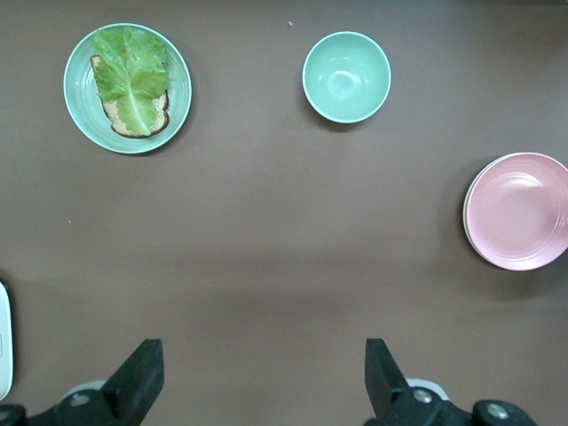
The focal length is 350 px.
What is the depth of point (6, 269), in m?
0.587
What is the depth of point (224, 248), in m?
0.590
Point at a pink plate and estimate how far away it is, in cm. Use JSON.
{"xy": [516, 206], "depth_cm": 58.7}
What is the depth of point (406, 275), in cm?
60.3
